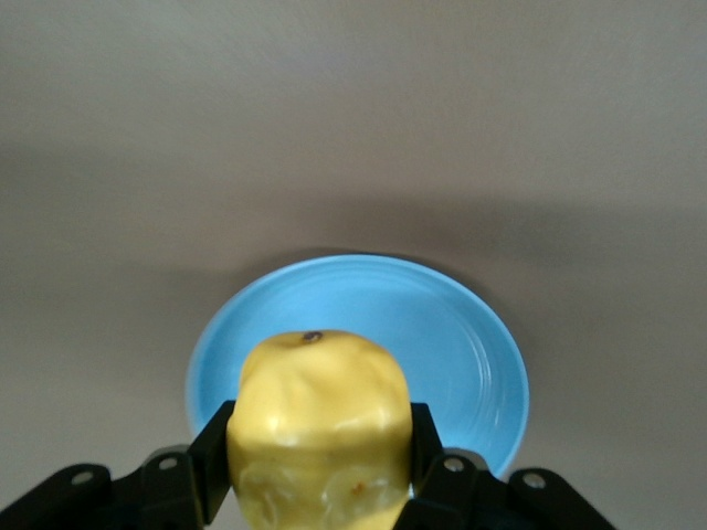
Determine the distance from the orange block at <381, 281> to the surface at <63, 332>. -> Orange block not visible.
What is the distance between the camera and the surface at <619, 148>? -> Around 21.7 cm.
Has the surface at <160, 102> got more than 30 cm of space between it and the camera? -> No.
